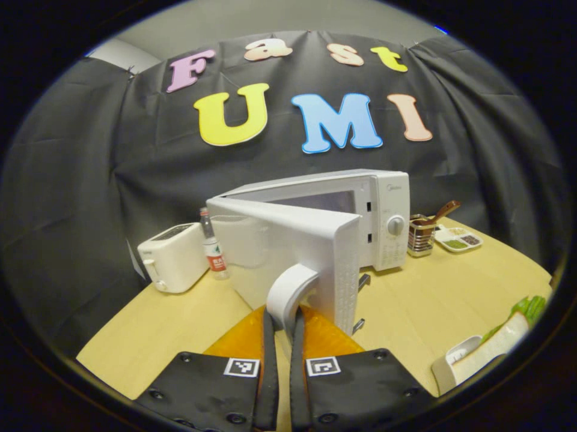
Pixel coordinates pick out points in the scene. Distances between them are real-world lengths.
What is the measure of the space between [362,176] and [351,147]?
42.1 cm

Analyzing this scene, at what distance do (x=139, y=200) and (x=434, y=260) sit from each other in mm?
1164

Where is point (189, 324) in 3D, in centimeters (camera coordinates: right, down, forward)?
(-21.9, 27.4, 32.0)

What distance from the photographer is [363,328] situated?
0.881 feet

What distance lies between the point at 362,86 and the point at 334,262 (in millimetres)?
979

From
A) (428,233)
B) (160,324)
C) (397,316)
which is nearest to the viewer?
(397,316)

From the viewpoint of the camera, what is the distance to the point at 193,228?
0.560 metres

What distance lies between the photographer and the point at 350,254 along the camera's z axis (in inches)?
4.66

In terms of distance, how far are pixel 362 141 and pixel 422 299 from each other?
689 mm

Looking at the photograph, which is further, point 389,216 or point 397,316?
point 389,216

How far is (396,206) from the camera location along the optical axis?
368 millimetres

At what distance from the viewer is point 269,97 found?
670 millimetres

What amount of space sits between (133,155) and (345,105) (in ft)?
3.327

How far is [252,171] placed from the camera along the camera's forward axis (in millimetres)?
724

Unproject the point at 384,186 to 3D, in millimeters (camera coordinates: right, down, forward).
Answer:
(198, -70, 355)

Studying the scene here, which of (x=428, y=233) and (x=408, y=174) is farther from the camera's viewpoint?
(x=408, y=174)

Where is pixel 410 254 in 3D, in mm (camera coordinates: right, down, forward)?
(367, 130, 483)

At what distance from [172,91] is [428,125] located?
4.312 feet

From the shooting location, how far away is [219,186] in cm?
72.5

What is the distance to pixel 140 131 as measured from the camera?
0.646 metres

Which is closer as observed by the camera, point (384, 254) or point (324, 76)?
point (384, 254)

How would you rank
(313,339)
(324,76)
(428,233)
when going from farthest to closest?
1. (324,76)
2. (428,233)
3. (313,339)

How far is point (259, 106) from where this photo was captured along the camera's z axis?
0.670 metres
